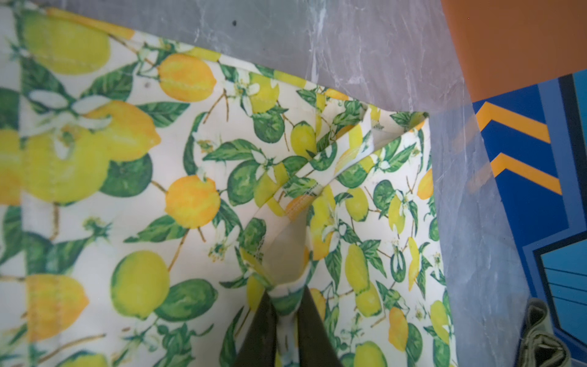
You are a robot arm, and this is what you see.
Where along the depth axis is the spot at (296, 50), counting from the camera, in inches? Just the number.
5.2
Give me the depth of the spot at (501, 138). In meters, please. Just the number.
0.311
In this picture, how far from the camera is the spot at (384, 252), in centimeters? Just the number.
15.4
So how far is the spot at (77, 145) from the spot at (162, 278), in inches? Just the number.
2.3
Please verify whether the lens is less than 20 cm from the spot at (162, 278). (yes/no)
Yes.
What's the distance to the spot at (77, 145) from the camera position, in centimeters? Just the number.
7.6
